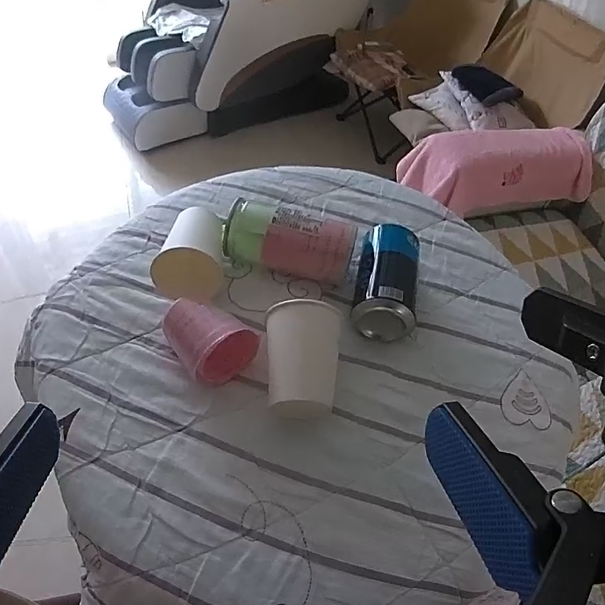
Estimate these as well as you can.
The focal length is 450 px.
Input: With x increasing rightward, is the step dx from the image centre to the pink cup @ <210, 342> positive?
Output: no
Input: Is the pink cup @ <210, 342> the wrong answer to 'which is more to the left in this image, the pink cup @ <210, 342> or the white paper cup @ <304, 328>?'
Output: no
